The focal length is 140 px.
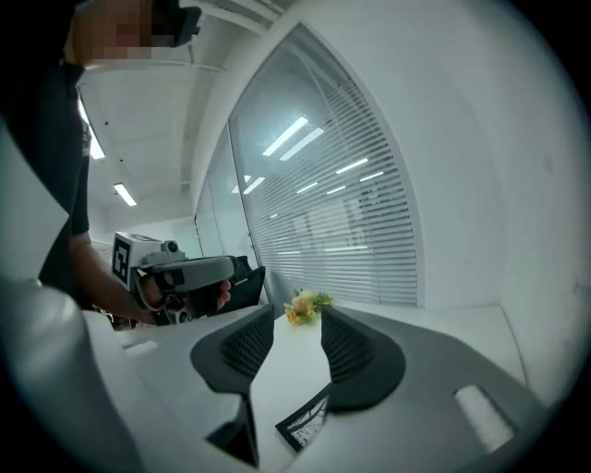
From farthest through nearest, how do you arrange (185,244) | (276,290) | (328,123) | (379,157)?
(185,244) > (276,290) > (328,123) > (379,157)

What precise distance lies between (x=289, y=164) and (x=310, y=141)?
0.590 feet

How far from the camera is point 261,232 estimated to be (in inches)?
42.57

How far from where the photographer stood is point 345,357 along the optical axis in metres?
0.073

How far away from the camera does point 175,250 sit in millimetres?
180

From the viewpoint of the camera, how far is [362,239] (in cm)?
54.9

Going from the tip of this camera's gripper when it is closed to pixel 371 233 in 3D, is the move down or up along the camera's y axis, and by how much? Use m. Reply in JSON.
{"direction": "up", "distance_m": 0.061}

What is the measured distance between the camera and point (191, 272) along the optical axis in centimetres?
13.2

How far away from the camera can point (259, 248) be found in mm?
1154

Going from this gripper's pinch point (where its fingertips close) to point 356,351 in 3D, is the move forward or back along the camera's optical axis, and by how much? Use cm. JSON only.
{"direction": "back", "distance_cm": 4.2}

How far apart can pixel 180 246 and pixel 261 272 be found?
4.701m

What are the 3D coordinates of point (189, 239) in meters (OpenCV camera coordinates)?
(-3.681, 0.152, 4.179)

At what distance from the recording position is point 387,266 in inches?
19.27

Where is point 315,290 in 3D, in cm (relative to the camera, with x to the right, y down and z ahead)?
(11.7, 32.9, 79.6)

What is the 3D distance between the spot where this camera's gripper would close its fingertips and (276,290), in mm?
1094

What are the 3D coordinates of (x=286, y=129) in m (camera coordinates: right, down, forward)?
(-0.052, -0.609, 0.693)

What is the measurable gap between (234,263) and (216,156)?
79.53 inches

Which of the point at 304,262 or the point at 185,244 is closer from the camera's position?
the point at 304,262

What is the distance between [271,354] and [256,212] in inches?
37.01

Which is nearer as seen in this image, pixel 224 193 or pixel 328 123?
pixel 328 123

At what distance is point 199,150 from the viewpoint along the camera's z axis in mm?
2239

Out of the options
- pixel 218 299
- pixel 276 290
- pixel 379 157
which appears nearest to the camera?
pixel 218 299

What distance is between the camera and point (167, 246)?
16.8 centimetres

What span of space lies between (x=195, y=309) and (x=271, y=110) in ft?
3.598

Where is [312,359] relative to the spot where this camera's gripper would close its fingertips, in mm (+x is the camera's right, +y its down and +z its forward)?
(56, 310, 220)

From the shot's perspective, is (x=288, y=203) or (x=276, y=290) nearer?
(x=288, y=203)

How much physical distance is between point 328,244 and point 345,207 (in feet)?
0.658
